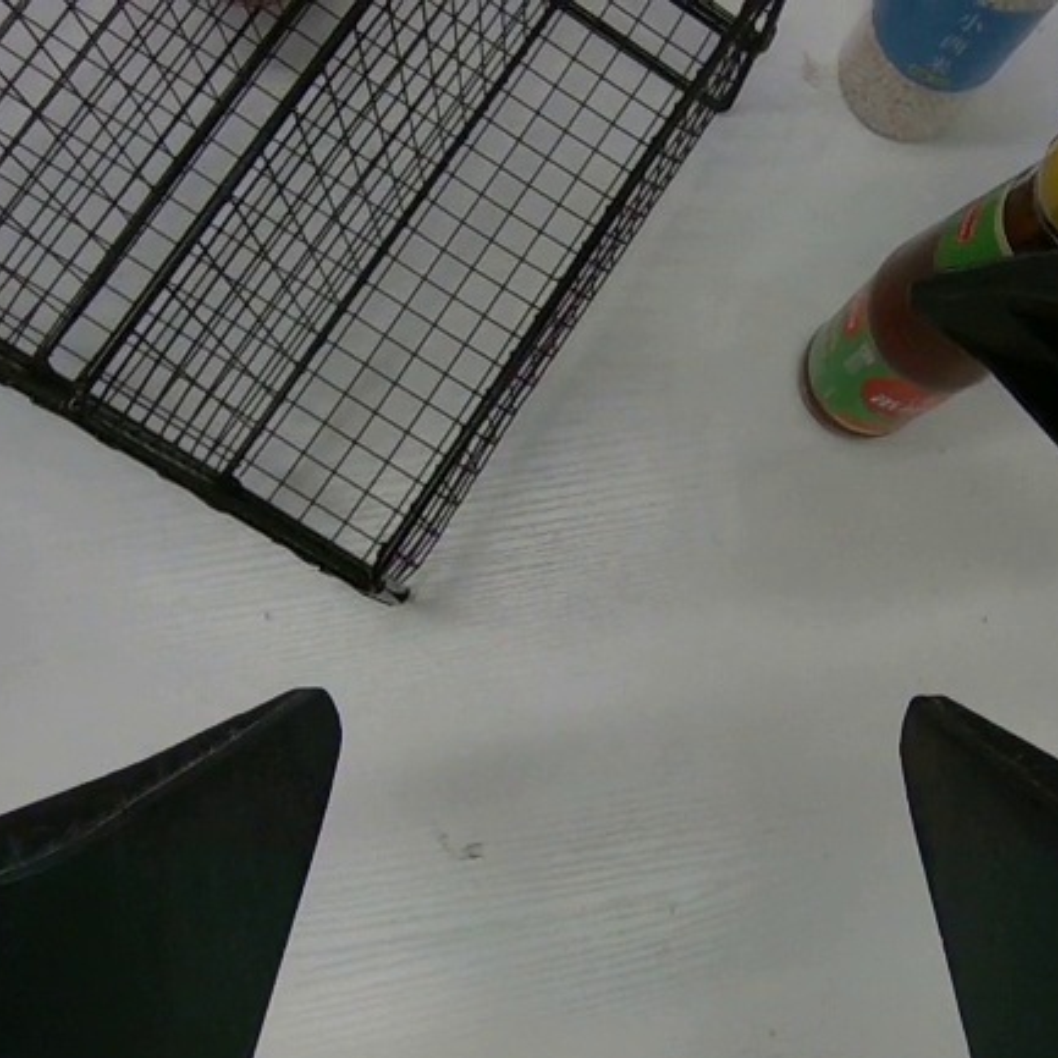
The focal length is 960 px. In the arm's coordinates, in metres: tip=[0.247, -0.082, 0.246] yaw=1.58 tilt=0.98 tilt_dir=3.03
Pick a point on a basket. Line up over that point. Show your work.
Basket: at (287, 245)
Going straight down, the gripper lands at: (542, 694)
Gap right in the image ≈ -0.101 m
Gap up in the image ≈ 0.174 m
Image right, in the arm's axes = (cos(yaw), sin(yaw)) = (cos(1.58), sin(1.58)) = (-0.009, 1.000)
Image up, in the arm's axes = (-sin(yaw), cos(yaw)) = (-1.000, -0.009)
Move = gap right × image right + gap up × image up = -0.101 × (-0.009, 1.000) + 0.174 × (-1.000, -0.009) = (-0.173, -0.103) m
New position = tip + move = (0.247, -0.082) + (-0.173, -0.103) = (0.074, -0.185) m
Length of the move = √((-0.173)² + (-0.103)²) = 0.201 m
Lined up before the move (within 0.02 m)? 0.201 ≥ 0.02, so no
